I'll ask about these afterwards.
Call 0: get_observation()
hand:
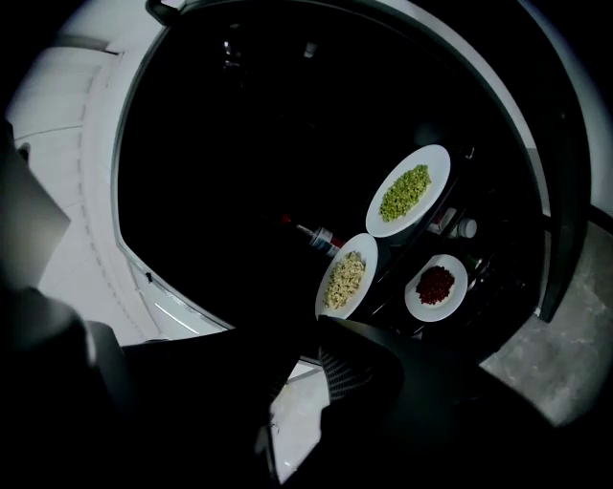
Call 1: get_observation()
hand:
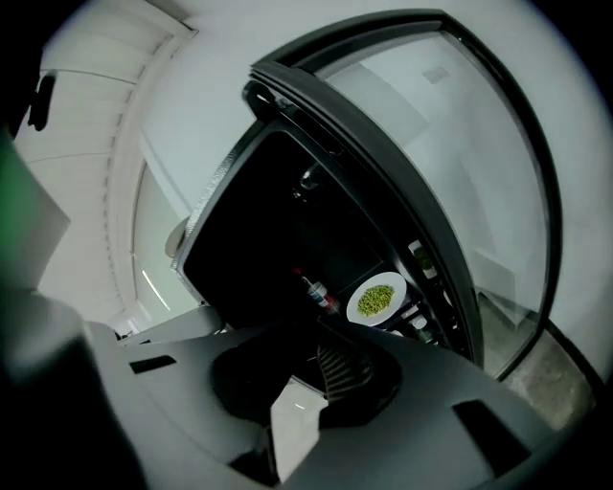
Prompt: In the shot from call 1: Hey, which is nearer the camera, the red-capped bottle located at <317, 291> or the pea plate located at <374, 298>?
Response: the pea plate

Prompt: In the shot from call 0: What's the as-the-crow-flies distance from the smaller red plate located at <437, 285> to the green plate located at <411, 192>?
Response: 22.0 cm

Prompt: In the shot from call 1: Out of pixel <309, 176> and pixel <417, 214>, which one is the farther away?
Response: pixel <309, 176>

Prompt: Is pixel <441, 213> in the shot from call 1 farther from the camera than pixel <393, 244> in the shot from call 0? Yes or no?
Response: no

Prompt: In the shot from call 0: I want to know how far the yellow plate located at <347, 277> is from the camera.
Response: 20.0 cm

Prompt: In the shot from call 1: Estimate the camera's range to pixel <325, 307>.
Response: 48.2 cm

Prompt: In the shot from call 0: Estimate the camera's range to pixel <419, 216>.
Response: 12.3 cm

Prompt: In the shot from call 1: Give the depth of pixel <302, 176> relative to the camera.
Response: 19.4 cm

